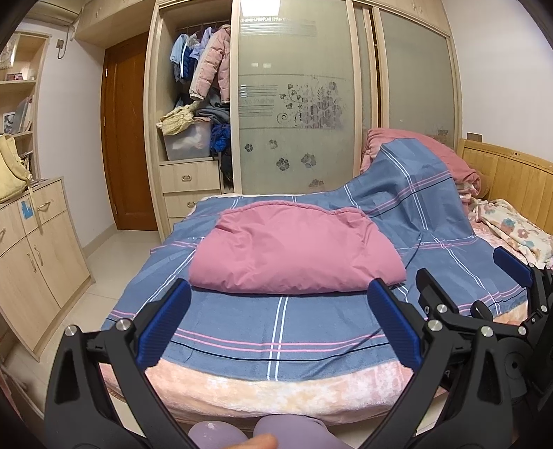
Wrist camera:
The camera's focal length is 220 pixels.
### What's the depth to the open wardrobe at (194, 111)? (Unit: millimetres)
1210 mm.

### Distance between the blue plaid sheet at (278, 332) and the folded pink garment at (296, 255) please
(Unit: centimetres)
18.2 cm.

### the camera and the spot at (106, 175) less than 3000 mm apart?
Yes.

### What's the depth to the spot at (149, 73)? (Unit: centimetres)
96.8 cm.

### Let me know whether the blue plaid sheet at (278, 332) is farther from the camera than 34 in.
No.

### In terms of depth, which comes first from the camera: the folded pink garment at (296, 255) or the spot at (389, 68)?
The folded pink garment at (296, 255).

